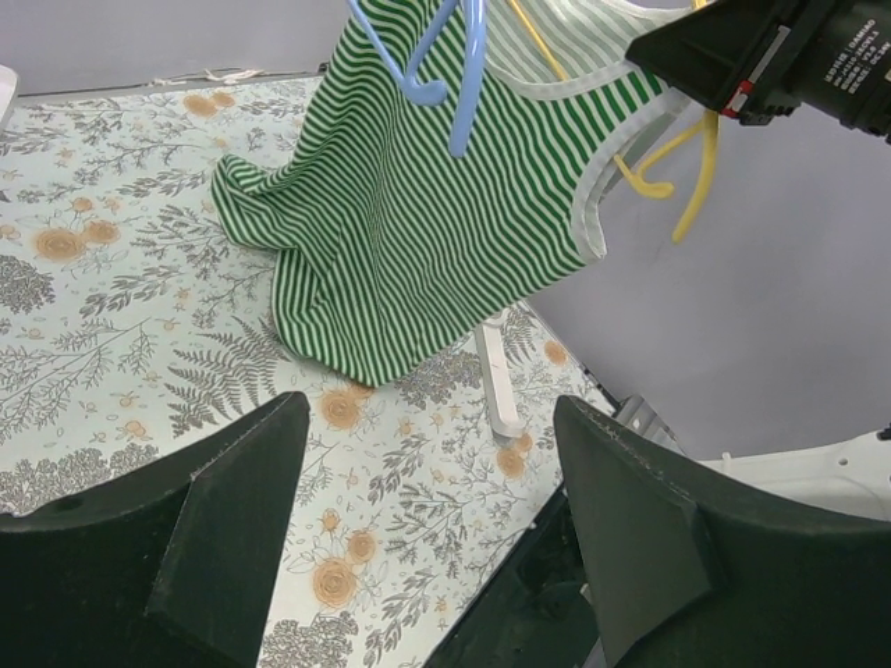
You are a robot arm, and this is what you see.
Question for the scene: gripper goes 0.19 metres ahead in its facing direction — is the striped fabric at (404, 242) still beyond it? yes
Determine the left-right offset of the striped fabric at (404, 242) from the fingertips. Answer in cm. left 3.0 centimetres
